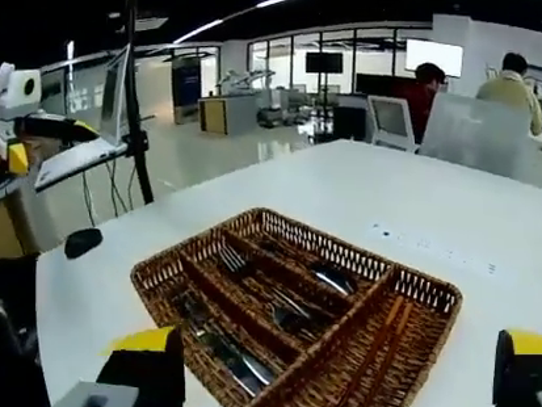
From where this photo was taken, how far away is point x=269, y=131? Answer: 538 centimetres
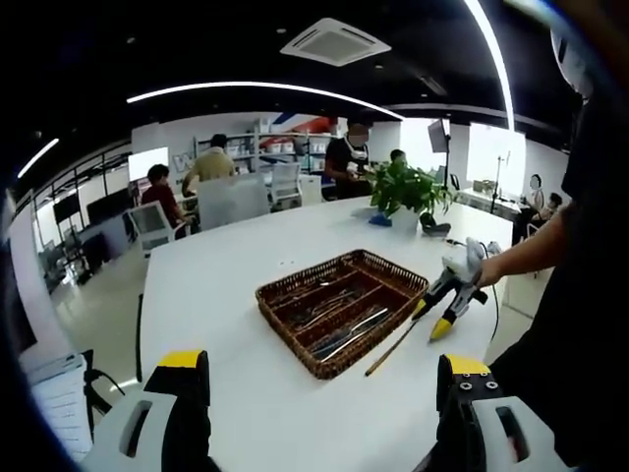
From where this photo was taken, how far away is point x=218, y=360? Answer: 30 centimetres
